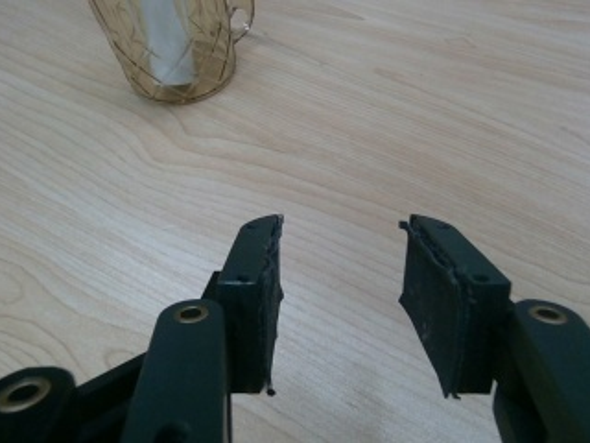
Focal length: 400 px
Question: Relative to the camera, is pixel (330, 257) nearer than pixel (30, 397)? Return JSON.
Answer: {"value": false}

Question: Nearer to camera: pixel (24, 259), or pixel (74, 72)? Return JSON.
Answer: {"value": "pixel (24, 259)"}

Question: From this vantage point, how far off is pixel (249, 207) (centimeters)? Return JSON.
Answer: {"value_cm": 20.4}

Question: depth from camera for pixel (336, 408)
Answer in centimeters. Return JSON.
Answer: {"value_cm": 14.9}

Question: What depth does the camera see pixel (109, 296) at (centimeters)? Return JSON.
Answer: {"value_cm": 18.1}

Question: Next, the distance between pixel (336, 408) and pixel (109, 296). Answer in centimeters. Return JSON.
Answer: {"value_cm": 11.0}

